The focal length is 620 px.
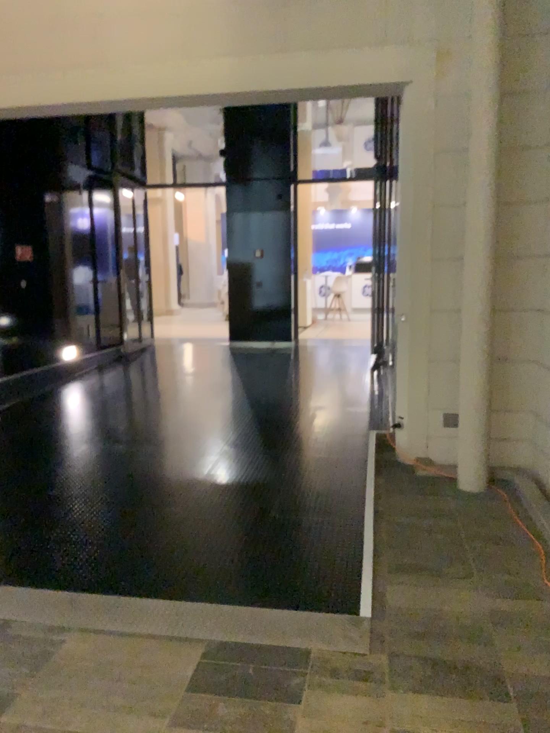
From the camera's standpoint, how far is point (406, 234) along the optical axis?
4852 millimetres

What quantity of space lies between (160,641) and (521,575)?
1.85 m

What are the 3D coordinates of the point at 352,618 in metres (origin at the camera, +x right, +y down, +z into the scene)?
(0.35, 1.17, 2.78)

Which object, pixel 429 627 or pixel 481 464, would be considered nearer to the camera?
pixel 429 627

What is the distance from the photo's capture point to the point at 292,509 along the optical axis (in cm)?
389

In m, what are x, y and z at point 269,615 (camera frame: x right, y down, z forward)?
(-0.02, 1.16, 2.78)

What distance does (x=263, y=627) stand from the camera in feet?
8.89

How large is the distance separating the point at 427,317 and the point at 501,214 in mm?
953

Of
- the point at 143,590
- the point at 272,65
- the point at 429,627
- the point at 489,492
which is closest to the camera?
the point at 429,627

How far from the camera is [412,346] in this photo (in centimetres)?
492

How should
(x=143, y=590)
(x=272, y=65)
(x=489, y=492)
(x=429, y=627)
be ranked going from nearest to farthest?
(x=429, y=627) → (x=143, y=590) → (x=489, y=492) → (x=272, y=65)

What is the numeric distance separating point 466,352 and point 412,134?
1736 mm

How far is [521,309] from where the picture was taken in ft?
15.2

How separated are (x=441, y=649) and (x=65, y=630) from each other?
162 centimetres

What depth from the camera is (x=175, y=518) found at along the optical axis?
3801 millimetres

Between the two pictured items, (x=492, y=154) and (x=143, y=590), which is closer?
(x=143, y=590)

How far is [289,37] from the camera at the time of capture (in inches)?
189

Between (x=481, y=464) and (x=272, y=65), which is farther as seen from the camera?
(x=272, y=65)

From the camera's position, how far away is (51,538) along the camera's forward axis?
3623 millimetres

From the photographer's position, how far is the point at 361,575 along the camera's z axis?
3.16 metres

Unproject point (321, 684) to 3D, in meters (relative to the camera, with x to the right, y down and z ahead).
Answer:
(0.18, 1.25, 2.37)

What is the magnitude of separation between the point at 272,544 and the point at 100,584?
3.05ft

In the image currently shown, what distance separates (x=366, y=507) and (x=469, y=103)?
2.76 meters
